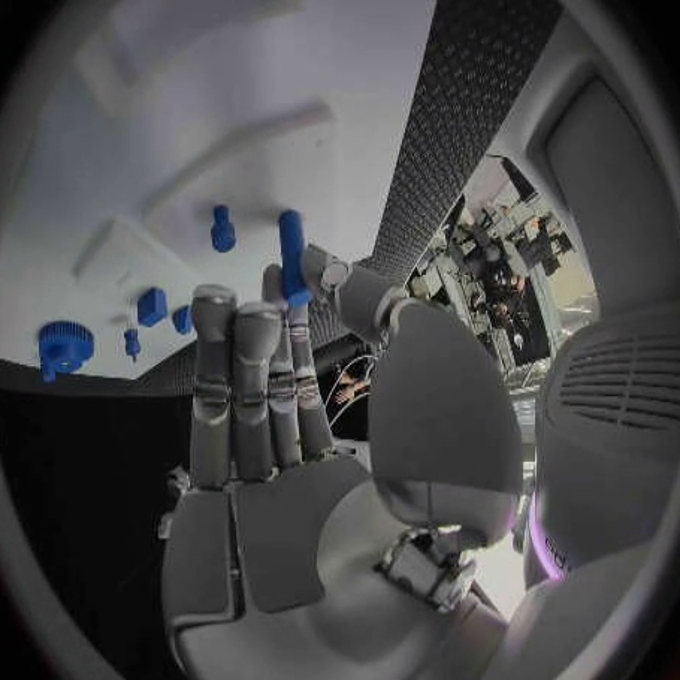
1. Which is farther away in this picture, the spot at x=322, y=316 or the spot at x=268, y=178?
The spot at x=322, y=316
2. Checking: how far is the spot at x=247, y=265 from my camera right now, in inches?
6.2 inches
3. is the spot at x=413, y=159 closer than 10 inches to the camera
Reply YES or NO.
YES
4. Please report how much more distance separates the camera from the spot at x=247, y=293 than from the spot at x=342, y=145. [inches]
3.7 inches
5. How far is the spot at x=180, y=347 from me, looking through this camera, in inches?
8.9 inches
